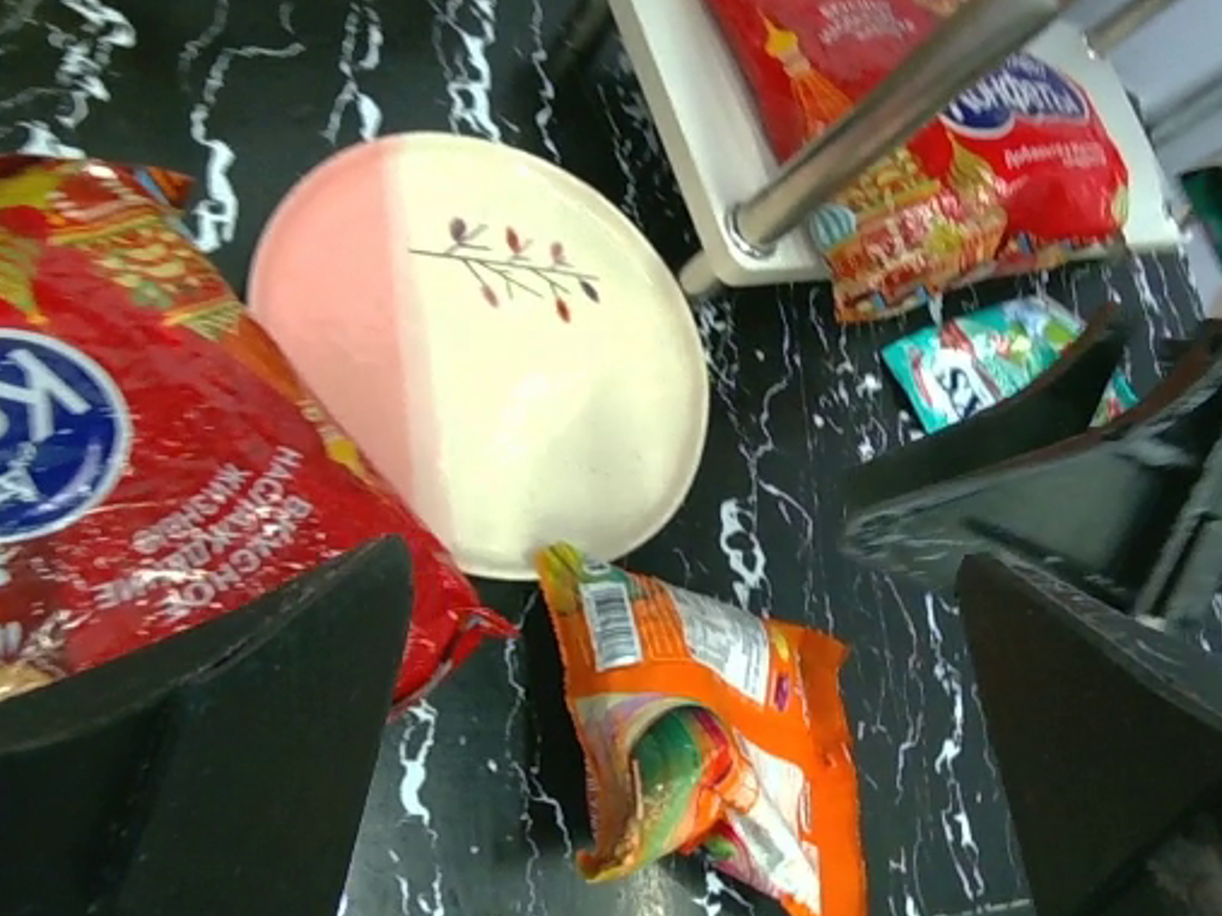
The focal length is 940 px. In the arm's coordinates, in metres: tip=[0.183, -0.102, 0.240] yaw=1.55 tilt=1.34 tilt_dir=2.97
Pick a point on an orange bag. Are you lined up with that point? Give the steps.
Orange bag: at (705, 702)
Spot straight below the gripper: (325, 729)
Gap right in the picture ≈ 0.118 m
Gap up in the picture ≈ 0.013 m
Picture right, in the arm's axes = (cos(yaw), sin(yaw)) = (cos(1.55), sin(1.55)) = (0.021, 1.000)
Picture up, in the arm's axes = (-sin(yaw), cos(yaw)) = (-1.000, 0.021)
Move = gap right * picture right + gap up * picture up = 0.118 * (0.021, 1.000) + 0.013 * (-1.000, 0.021) = (-0.011, 0.118) m
Target = tip + move = (0.183, -0.102) + (-0.011, 0.118) = (0.172, 0.016) m
Length of the move = sqrt((-0.011)^2 + 0.118^2) = 0.119 m
Lined up (within 0.02 m)? 0.119 >= 0.02, so no
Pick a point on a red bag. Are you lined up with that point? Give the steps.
Red bag: at (136, 461)
Spot straight below the gripper: (325, 729)
Gap right in the picture ≈ -0.078 m
Gap up in the picture ≈ 0.060 m
Picture right, in the arm's axes = (cos(yaw), sin(yaw)) = (cos(1.55), sin(1.55)) = (0.021, 1.000)
Picture up, in the arm's axes = (-sin(yaw), cos(yaw)) = (-1.000, 0.021)
Move = gap right * picture right + gap up * picture up = -0.078 * (0.021, 1.000) + 0.060 * (-1.000, 0.021) = (-0.062, -0.077) m
Target = tip + move = (0.183, -0.102) + (-0.062, -0.077) = (0.121, -0.179) m
Length of the move = sqrt((-0.062)^2 + (-0.077)^2) = 0.099 m
Lined up (within 0.02 m)? 0.099 >= 0.02, so no
